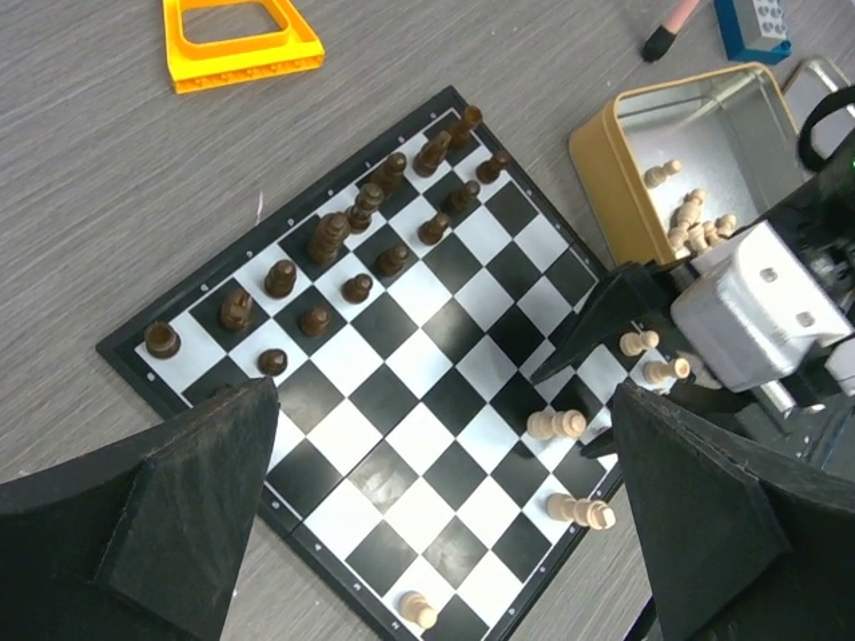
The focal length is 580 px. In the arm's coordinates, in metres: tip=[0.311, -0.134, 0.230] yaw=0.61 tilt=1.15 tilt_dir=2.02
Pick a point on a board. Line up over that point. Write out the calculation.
Board: at (412, 484)
Where the gripper would land: (329, 434)
Gap right in the picture ≈ 0.051 m
Gap up in the picture ≈ -0.028 m
Picture right, in the arm's axes = (cos(yaw), sin(yaw)) = (cos(0.61), sin(0.61)) = (0.820, 0.573)
Picture up, in the arm's axes = (-sin(yaw), cos(yaw)) = (-0.573, 0.820)
Move = gap right × picture right + gap up × picture up = 0.051 × (0.820, 0.573) + (-0.028) × (-0.573, 0.820) = (0.058, 0.006) m
Goal = tip + move = (0.311, -0.134) + (0.058, 0.006) = (0.369, -0.128) m
Distance to move = √(0.058² + 0.006²) = 0.058 m
Lined up already (within 0.02 m)? 0.058 ≥ 0.02, so no
